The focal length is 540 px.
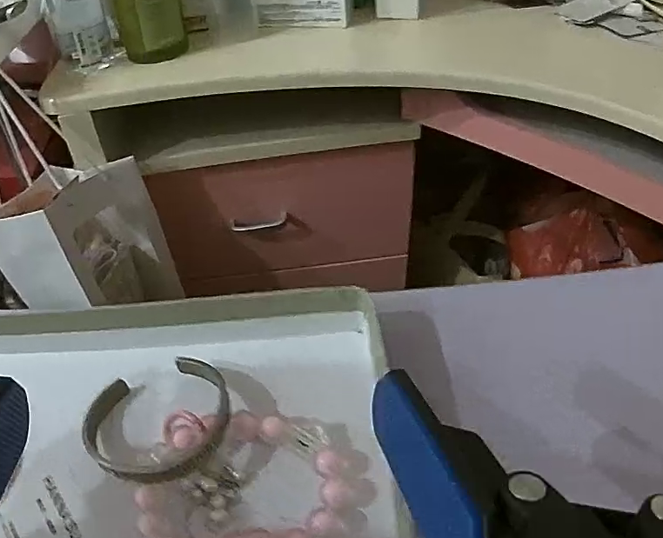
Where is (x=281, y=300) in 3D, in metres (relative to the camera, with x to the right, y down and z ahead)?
(-0.023, 0.014, 0.248)

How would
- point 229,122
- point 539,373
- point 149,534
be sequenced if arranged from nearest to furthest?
point 149,534, point 539,373, point 229,122

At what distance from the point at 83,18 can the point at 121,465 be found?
1.530 ft

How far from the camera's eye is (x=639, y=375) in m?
0.234

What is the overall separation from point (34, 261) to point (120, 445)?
0.370 m

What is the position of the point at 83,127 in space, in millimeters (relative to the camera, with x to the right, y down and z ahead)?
(-248, -146, 491)

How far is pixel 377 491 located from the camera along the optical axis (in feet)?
0.670

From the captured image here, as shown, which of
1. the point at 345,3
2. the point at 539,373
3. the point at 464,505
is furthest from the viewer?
the point at 345,3

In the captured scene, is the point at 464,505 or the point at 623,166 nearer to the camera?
the point at 464,505

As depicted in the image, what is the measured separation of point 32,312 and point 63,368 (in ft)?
0.111

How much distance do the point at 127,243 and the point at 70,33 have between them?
248 millimetres

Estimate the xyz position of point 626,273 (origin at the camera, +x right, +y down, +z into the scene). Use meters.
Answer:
(0.173, 0.005, 0.279)

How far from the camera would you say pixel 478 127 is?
1.738ft

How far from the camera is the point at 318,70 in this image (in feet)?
1.615

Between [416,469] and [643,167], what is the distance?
0.490 m

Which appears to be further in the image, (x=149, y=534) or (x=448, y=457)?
(x=149, y=534)

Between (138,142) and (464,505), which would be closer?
(464,505)

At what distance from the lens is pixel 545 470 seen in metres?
0.208

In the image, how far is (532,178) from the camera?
2.770 ft

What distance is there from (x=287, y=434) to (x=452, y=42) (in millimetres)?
459

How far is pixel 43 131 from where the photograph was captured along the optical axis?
1.646 feet

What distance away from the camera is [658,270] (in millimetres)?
278

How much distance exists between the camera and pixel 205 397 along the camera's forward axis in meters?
0.235
